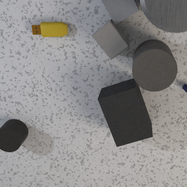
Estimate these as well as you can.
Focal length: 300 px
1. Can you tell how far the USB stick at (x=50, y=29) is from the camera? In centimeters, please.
38.5 centimetres
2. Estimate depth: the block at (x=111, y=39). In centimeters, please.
35.2 centimetres
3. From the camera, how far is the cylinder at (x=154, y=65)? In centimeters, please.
33.3 centimetres
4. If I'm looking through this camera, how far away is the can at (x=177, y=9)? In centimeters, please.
24.8 centimetres
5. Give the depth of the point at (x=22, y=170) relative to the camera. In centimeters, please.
47.9 centimetres
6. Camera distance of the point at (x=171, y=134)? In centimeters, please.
42.2 centimetres
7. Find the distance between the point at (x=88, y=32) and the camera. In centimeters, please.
38.9 centimetres
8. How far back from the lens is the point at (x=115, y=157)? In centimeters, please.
44.8 centimetres
